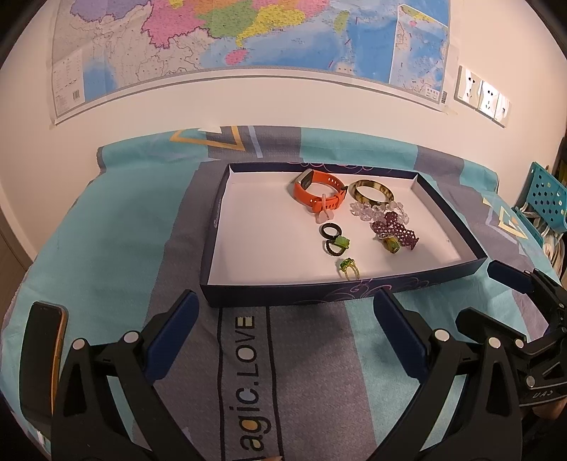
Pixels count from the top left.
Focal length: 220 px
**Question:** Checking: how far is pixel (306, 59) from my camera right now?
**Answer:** 28.2 cm

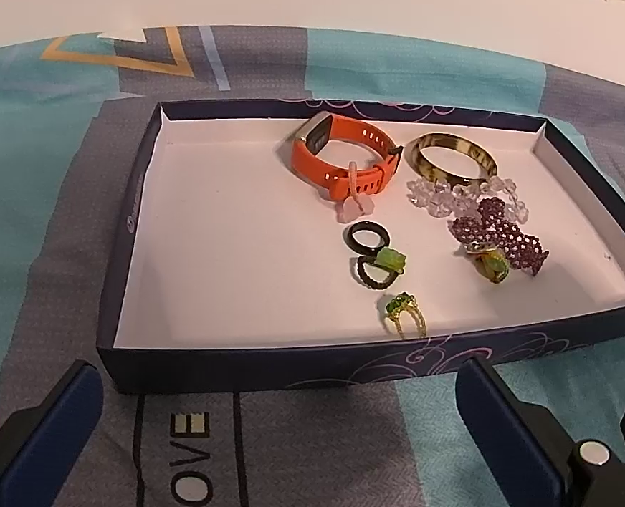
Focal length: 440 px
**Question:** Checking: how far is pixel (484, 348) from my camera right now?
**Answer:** 16.6 cm

